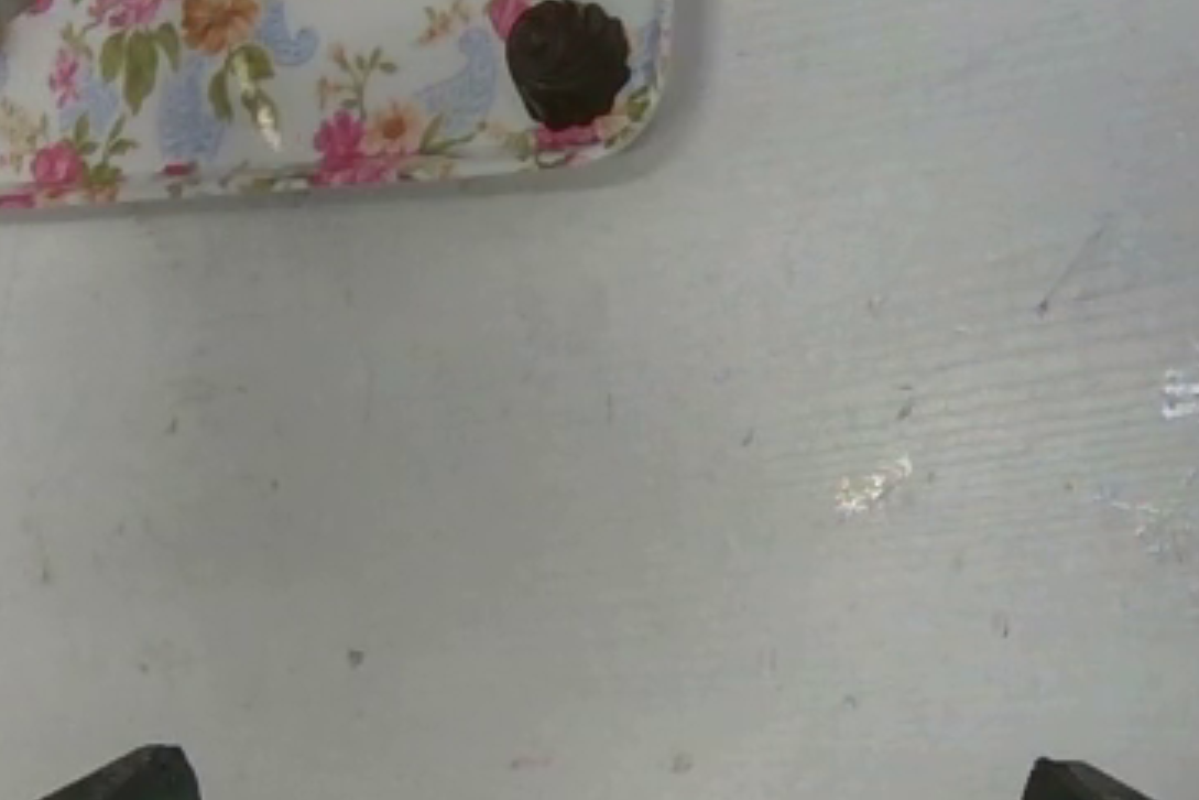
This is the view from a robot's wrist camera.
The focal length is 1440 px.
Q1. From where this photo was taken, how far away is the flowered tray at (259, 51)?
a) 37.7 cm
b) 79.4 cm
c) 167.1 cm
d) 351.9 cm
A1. a)

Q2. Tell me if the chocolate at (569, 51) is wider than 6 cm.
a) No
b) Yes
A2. a)

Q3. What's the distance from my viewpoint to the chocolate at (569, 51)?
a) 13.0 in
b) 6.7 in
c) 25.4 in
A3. a)

